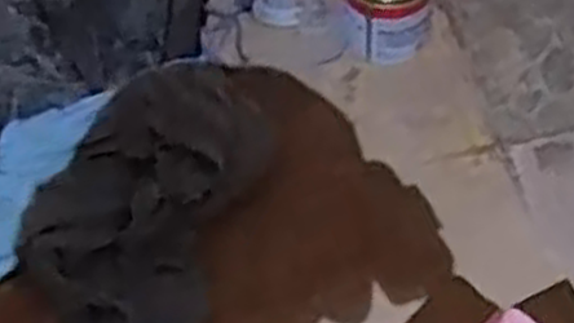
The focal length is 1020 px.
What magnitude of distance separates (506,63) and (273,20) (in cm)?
27.4

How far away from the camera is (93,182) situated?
1.016 m

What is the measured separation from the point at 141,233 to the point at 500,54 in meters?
0.453

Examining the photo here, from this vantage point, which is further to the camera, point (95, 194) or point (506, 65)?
point (506, 65)

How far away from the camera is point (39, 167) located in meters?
1.042

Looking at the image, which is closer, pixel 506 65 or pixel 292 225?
pixel 292 225

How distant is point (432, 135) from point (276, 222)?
218 mm

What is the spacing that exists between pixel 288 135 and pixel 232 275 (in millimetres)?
164

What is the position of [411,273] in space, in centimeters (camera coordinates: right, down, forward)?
(12.5, 11.2, 101.5)

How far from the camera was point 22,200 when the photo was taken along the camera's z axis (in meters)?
1.047

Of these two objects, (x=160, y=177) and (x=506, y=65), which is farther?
(x=506, y=65)

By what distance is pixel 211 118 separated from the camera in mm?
1029

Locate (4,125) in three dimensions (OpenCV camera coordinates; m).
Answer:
(-0.290, -0.037, 1.075)

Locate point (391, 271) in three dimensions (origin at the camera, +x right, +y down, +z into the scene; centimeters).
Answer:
(10.4, 11.0, 101.4)

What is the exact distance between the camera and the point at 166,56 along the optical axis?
1111 mm

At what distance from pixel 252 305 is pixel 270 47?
0.333 m

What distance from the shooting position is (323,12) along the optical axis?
1178 mm

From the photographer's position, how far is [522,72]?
114.0 centimetres

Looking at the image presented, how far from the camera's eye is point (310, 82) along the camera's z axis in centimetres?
117.3

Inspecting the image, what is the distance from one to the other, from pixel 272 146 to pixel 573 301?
13.43 inches

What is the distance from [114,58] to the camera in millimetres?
1046
